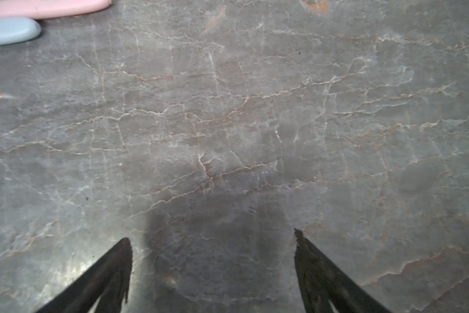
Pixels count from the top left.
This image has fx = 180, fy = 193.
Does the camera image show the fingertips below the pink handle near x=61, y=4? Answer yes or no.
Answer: yes
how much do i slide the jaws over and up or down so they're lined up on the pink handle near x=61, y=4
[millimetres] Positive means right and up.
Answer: -102, +113
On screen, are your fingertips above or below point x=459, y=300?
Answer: above
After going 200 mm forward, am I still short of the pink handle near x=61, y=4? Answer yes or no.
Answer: no
